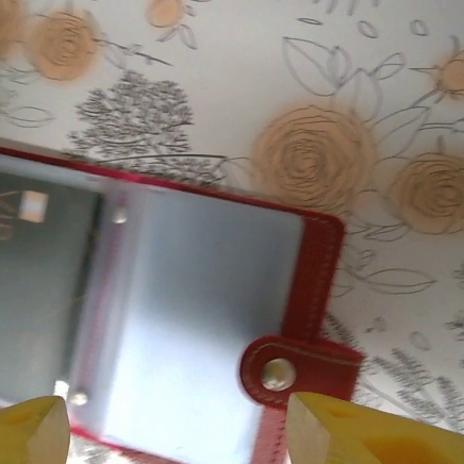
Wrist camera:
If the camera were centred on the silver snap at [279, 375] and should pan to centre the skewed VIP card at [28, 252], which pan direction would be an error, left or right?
right

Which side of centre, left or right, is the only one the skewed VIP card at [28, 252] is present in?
left

